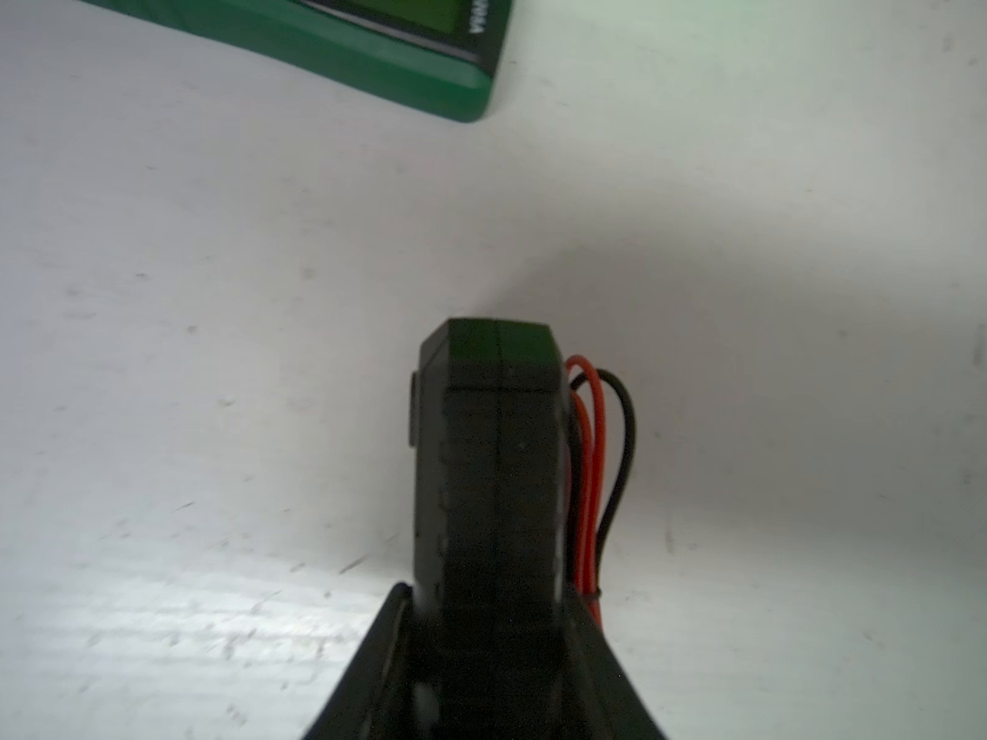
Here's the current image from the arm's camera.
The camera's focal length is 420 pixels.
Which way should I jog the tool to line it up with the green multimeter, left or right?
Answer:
Left
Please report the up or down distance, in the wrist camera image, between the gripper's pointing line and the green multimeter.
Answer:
Up by 112 mm
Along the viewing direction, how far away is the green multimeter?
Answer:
132 mm
